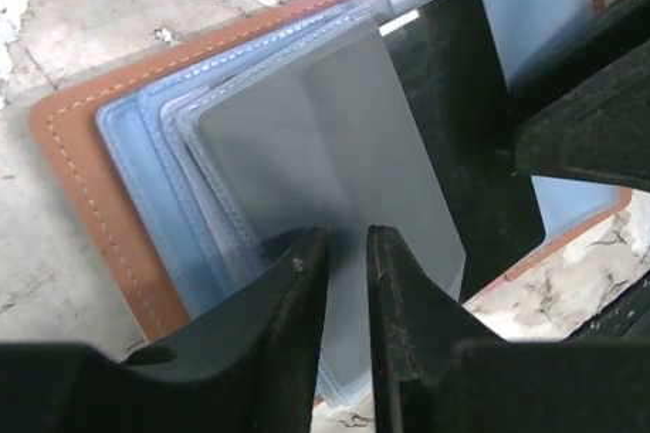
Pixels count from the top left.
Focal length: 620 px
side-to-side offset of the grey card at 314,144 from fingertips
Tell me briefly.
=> Approximately 0.3in to the left.
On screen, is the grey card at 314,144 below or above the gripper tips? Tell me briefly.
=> The grey card at 314,144 appears above the gripper tips in the picture.
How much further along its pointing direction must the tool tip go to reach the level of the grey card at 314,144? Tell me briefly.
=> The grey card at 314,144: 0.7in.
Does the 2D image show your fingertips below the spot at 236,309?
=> No.
